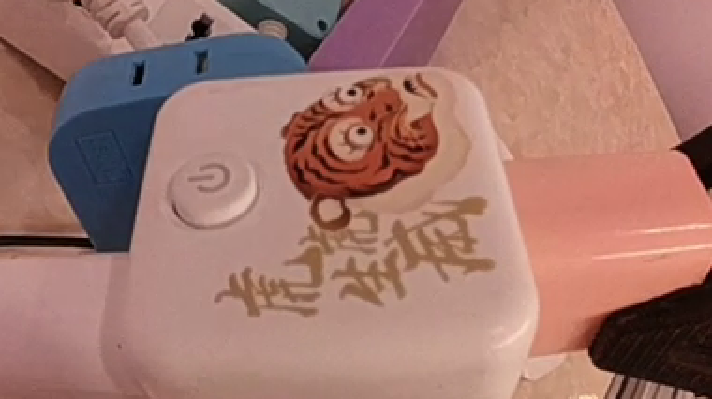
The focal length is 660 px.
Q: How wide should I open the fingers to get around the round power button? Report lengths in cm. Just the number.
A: 1.2
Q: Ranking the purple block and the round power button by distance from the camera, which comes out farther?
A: purple block
